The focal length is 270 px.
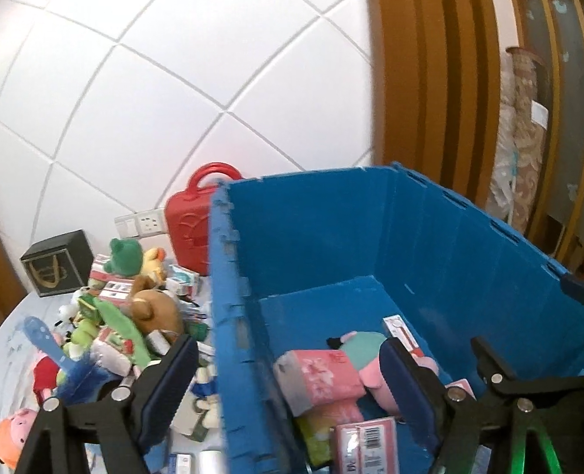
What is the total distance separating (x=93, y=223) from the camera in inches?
28.26

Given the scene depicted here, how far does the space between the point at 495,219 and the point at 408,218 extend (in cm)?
22.3

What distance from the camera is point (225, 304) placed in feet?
0.68

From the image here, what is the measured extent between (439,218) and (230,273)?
385mm

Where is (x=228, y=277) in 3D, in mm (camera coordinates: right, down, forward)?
(-57, 36, 234)

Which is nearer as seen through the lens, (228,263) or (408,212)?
(228,263)

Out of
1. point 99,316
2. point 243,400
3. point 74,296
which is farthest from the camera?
point 74,296

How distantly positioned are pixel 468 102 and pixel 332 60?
43.7 cm

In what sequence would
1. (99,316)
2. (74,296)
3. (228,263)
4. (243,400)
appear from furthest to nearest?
(74,296) > (99,316) > (228,263) > (243,400)

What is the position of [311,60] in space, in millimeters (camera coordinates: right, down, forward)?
(58, -517, 655)

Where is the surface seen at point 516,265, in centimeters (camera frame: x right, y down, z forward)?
(30.8, 2.8, 27.1)

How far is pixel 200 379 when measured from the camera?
0.36 meters

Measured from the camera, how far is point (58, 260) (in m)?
0.61

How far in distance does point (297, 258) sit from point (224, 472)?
0.47 metres

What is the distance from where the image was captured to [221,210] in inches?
14.56

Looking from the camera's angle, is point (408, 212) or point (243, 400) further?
point (408, 212)

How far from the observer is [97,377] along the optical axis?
28.6 cm

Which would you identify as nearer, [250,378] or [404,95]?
[250,378]

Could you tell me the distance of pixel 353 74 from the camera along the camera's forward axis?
2.287ft

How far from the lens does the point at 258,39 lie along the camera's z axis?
23.58 inches

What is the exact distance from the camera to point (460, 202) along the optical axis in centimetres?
38.1

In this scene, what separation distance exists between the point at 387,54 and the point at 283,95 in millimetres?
320

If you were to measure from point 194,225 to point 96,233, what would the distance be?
1.406 ft
